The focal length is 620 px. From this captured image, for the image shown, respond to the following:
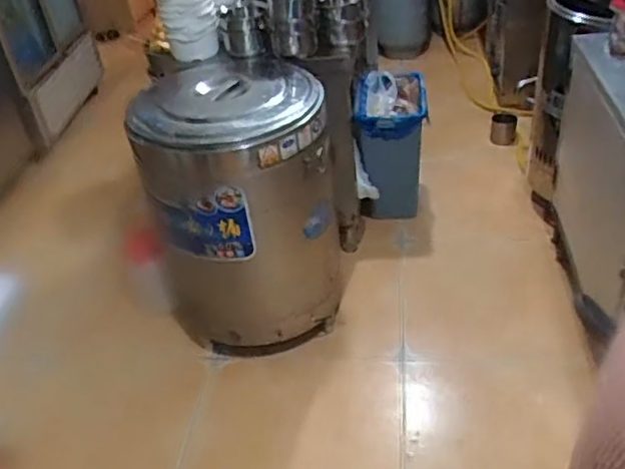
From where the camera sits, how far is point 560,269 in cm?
228.7

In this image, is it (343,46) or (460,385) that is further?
(343,46)

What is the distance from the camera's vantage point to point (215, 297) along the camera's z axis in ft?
5.904

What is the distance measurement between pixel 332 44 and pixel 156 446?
151.9 cm

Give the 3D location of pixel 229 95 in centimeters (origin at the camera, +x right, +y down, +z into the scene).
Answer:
(-22.9, -38.5, 172.1)

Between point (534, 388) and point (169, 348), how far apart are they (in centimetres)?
131.2

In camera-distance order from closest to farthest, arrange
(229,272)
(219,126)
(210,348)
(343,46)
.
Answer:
(219,126), (229,272), (210,348), (343,46)

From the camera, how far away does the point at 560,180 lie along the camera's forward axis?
7.256 feet

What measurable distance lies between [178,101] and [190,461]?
95.4 centimetres

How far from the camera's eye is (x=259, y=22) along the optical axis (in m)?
2.067

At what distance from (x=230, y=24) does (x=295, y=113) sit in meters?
0.634

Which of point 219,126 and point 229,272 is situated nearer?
point 219,126

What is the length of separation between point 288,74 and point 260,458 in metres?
1.091

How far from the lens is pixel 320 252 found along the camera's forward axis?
1842mm

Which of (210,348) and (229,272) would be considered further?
(210,348)

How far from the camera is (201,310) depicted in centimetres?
185.8

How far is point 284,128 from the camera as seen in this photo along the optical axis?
1.588 meters

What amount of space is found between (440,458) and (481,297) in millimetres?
711

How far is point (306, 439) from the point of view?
1698mm

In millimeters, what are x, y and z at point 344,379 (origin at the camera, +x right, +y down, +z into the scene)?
(95, 437, 1872)

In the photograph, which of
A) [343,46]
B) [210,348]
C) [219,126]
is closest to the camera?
[219,126]

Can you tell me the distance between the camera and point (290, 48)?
79.41 inches

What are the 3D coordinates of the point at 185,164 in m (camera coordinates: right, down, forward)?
(-0.316, -0.174, 1.548)
